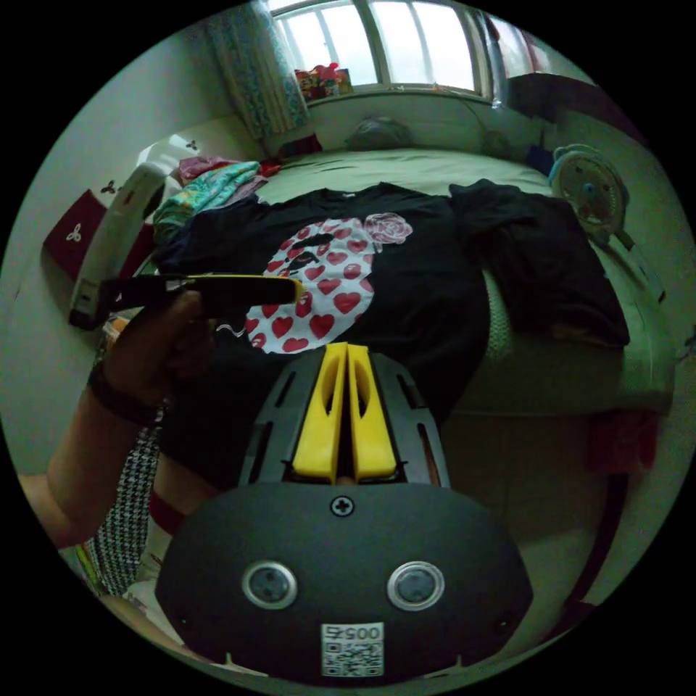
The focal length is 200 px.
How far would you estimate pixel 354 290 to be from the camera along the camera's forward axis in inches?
11.78

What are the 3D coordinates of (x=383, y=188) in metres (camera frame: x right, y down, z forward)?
(0.096, -0.472, 0.462)

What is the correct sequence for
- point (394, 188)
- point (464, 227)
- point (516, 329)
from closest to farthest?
point (516, 329)
point (464, 227)
point (394, 188)

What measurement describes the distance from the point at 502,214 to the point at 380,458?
41.6 centimetres

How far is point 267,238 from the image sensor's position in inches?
17.12

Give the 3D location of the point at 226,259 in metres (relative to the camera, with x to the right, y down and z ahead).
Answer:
(-0.297, -0.228, 0.407)

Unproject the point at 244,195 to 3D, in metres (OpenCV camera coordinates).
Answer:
(-0.517, -0.782, 0.740)

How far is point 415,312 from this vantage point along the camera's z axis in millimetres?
260

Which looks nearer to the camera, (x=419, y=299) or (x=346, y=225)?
(x=419, y=299)

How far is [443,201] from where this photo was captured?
1.224ft

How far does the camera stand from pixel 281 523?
4.0 cm

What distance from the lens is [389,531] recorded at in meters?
0.039

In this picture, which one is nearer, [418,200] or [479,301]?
[479,301]

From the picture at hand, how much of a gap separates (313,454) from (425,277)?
0.979ft

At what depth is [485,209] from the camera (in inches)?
10.59

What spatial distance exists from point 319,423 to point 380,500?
35 mm

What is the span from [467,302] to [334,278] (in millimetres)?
211

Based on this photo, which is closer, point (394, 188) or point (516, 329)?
point (516, 329)

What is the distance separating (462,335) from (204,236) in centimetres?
64.5

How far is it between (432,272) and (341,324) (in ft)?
0.540

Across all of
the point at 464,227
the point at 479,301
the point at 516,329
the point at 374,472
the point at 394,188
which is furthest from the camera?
the point at 394,188

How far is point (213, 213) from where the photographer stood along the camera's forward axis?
0.452m

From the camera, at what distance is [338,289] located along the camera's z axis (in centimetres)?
30.9
